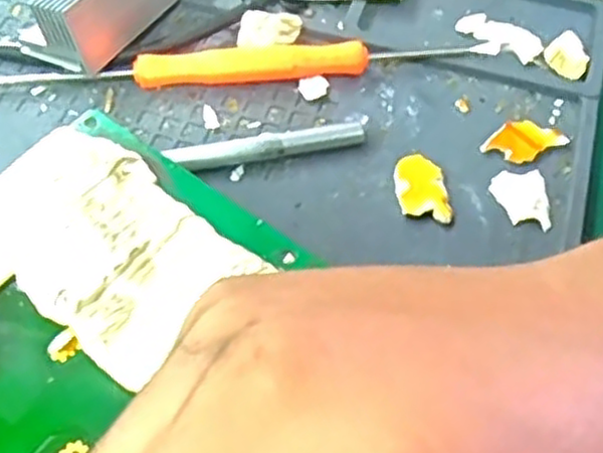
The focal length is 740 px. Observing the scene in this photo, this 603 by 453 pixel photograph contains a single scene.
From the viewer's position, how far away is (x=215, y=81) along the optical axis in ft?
0.819

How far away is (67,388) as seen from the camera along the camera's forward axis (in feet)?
0.510

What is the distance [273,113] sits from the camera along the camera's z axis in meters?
0.248

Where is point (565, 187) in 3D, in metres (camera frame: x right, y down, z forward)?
(0.083, -0.012, 0.234)

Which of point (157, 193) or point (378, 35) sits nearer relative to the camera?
point (157, 193)

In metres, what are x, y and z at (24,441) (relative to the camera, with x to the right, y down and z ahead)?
(-0.056, 0.044, 0.150)

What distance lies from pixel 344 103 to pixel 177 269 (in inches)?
4.16

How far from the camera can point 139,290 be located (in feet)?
0.540

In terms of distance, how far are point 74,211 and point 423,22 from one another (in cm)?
15.6

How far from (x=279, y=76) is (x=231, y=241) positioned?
94 mm

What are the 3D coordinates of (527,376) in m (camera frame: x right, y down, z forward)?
(0.027, 0.018, 0.089)

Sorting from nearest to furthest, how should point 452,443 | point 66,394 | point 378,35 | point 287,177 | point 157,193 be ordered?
1. point 452,443
2. point 66,394
3. point 157,193
4. point 287,177
5. point 378,35

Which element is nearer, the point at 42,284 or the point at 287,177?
the point at 42,284

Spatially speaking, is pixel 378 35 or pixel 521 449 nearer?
pixel 521 449

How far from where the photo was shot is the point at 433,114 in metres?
0.249

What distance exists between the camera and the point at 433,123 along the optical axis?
24.7 centimetres

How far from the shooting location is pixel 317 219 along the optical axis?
225mm

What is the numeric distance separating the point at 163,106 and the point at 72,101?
0.100ft

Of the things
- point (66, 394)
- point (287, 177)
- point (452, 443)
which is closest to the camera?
point (452, 443)

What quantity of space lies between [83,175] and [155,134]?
2.52 inches

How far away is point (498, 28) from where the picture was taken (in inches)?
10.52

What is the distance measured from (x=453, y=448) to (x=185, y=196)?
0.119m

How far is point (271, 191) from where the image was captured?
9.11 inches
